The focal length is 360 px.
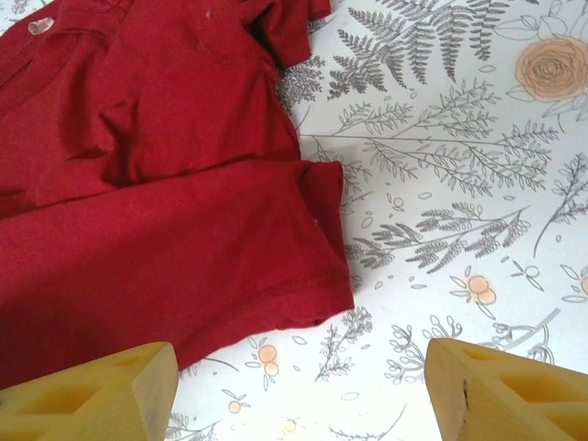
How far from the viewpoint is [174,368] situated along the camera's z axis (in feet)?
0.31

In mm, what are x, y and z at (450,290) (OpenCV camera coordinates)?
(92, 42, 212)

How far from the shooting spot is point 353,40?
25.5 cm

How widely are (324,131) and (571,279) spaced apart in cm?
17.1

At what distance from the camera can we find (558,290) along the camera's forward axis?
197 mm

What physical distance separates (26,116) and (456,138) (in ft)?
1.23

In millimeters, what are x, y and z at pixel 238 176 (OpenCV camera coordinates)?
(-38, -28, 232)

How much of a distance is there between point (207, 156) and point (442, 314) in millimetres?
185

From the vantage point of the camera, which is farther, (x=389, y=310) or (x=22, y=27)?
(x=22, y=27)

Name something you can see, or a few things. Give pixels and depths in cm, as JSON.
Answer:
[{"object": "small pale tag", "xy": [39, 26], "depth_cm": 34.3}]

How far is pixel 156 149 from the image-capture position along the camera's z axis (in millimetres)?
273

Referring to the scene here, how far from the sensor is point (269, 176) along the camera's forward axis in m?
0.22

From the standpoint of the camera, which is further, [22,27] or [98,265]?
[22,27]

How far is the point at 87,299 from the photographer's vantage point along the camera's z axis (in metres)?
0.25

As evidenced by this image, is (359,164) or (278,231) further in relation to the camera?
(359,164)

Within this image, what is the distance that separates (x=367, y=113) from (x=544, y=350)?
6.92 inches

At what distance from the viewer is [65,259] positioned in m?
0.26

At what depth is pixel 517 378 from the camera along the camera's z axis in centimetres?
7.1
